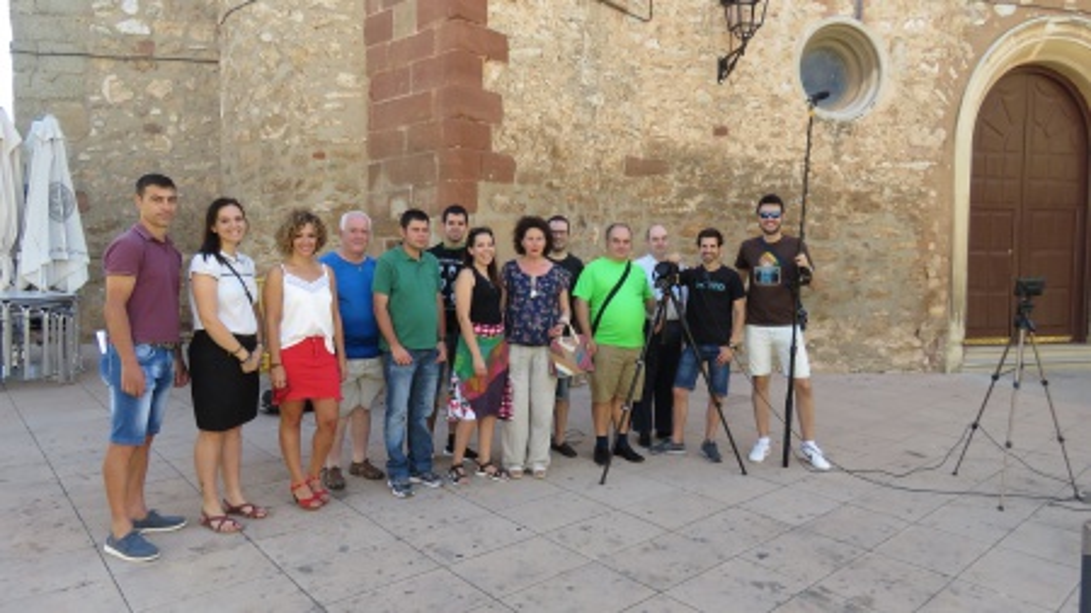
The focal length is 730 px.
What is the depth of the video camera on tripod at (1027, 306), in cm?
434.8
